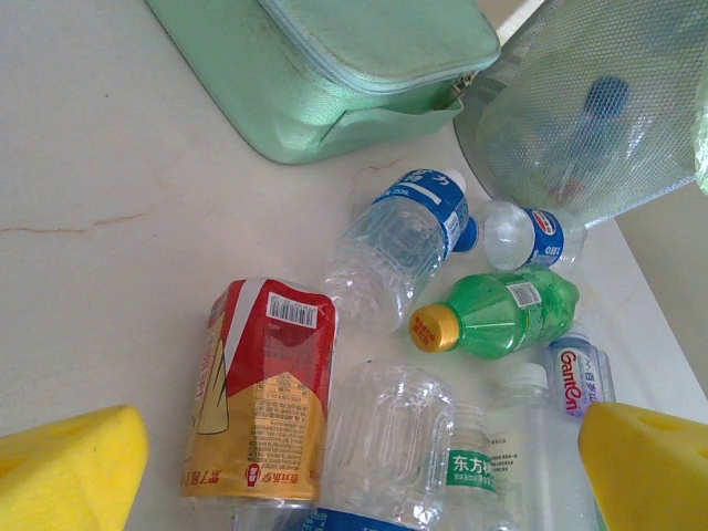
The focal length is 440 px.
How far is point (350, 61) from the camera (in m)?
0.246
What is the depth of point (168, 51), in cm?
29.2
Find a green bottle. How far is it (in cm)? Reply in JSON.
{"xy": [495, 314], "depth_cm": 28.5}
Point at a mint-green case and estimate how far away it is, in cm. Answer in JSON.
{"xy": [318, 80], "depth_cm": 24.7}
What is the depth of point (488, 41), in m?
0.380
